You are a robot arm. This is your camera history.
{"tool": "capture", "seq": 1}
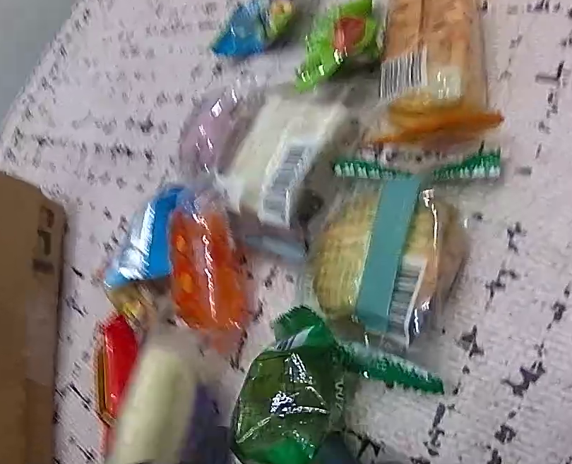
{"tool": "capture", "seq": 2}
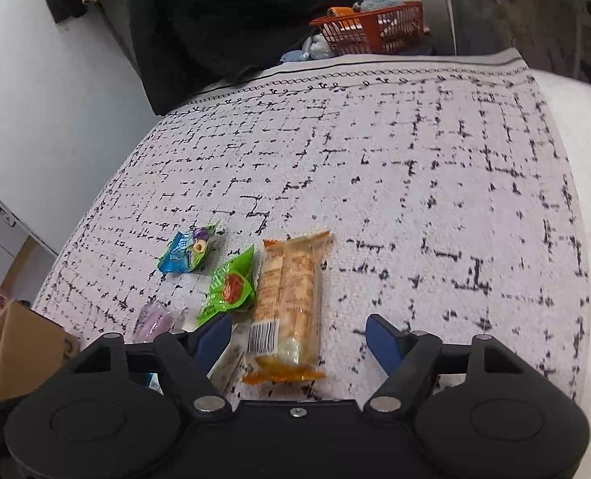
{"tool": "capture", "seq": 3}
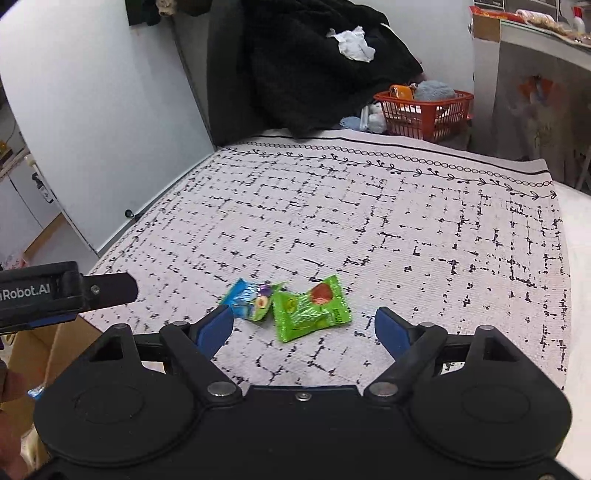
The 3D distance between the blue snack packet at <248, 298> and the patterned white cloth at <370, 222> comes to one hundred fifty-nine millimetres.
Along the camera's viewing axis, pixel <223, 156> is five hundred ten millimetres out.
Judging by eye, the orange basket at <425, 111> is three hundred seventy-seven millimetres from the camera.
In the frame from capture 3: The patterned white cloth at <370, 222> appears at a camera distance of three hundred nine millimetres.
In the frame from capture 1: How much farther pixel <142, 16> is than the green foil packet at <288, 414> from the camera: two hundred fifty-eight millimetres.
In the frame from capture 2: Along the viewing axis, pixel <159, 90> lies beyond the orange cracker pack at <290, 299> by three hundred twenty millimetres.
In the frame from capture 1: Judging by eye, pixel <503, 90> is one hundred seventy-nine millimetres from the camera.
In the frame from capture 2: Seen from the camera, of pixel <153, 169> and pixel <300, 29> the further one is pixel <300, 29>.
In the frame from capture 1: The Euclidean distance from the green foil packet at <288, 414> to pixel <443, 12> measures one hundred fifty-two millimetres.
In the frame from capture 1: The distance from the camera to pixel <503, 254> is one hundred fifty-five millimetres.
